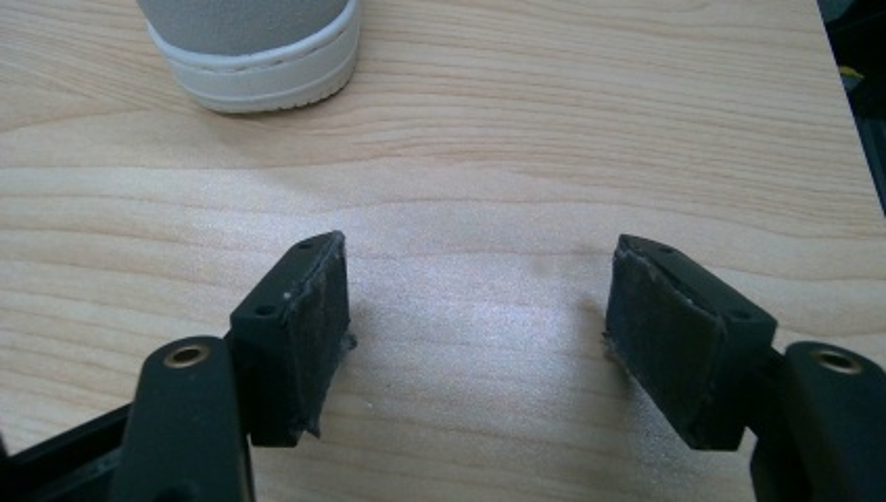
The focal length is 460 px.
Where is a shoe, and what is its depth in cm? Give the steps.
Location: (260, 55)
Edge pixels: (164, 56), (356, 56)
Apparent span = 356 - 164 = 192 px
Physical span ≈ 5.2 cm
Distance from the camera = focal length * physical span / apparent span = 460 * 5.2 / 192 = 12.5 cm
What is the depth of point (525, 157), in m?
0.132
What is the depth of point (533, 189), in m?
0.127
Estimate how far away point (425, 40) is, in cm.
15.7
